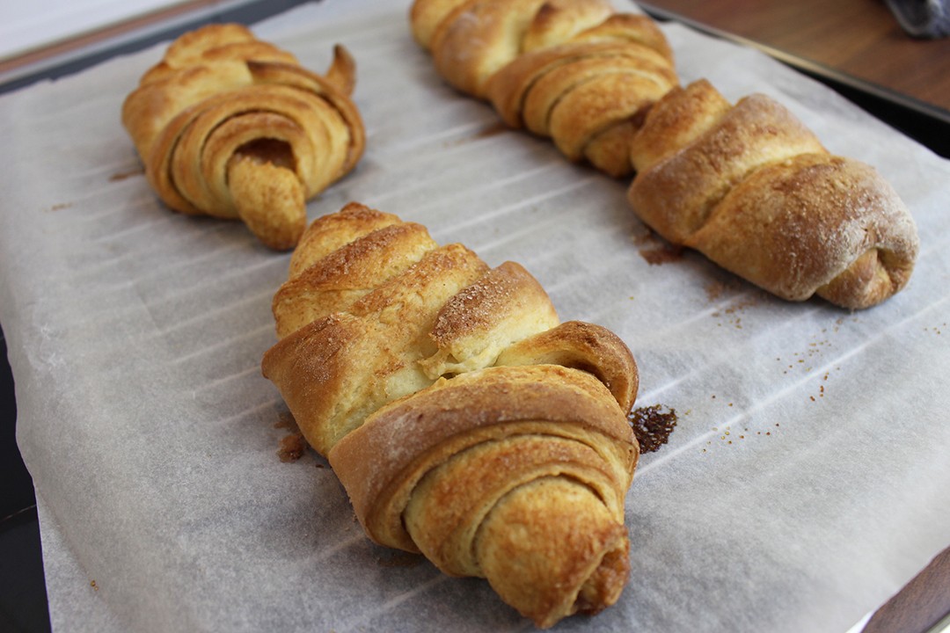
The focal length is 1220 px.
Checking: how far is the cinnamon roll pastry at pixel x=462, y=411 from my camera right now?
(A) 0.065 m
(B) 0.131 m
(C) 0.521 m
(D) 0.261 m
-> (D)
